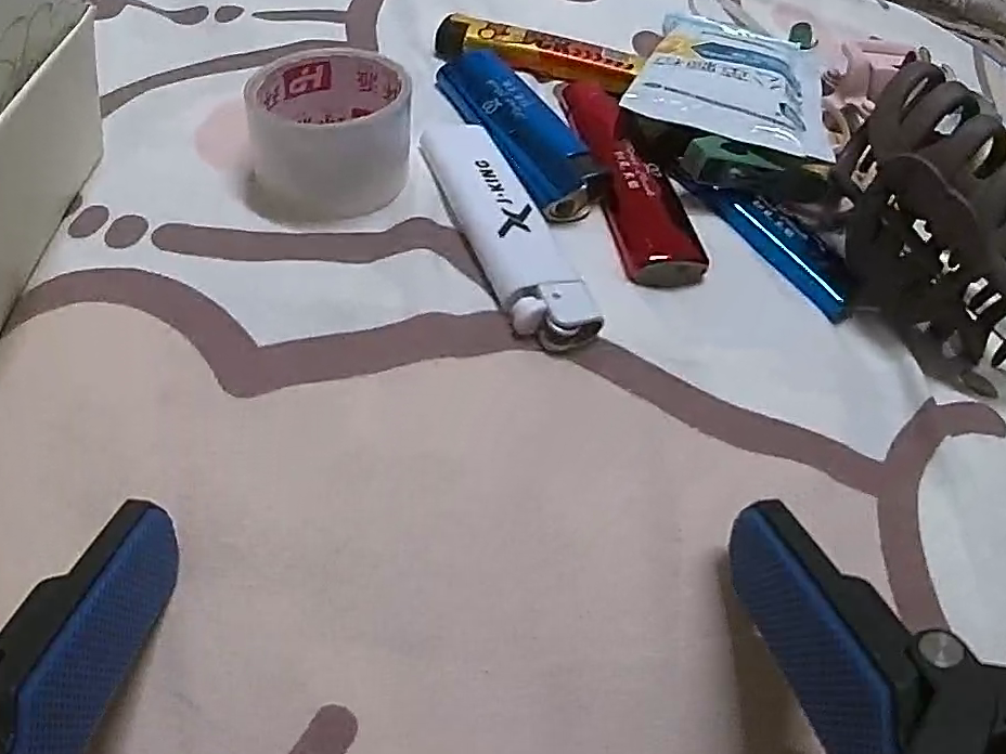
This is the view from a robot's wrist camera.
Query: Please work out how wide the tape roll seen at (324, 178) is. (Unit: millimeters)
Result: 40 millimeters
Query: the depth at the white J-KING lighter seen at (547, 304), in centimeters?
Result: 14.3 centimeters
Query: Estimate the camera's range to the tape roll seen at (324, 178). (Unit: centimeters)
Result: 16.0 centimeters
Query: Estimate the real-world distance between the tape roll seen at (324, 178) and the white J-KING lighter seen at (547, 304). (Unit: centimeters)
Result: 6.3 centimeters
